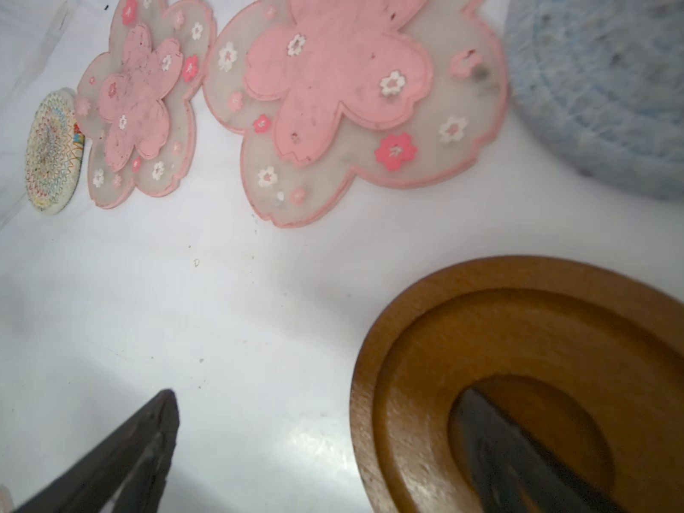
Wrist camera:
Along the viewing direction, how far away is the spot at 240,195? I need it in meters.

Approx. 0.150 m.

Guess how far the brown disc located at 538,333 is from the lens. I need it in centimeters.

Approx. 9.3 cm.

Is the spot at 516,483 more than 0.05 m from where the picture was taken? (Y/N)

Y.

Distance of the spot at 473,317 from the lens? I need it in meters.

Approx. 0.099 m.

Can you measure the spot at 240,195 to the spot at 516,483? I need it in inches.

Approx. 5.9 in.

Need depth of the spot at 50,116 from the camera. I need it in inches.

Approx. 9.3 in.

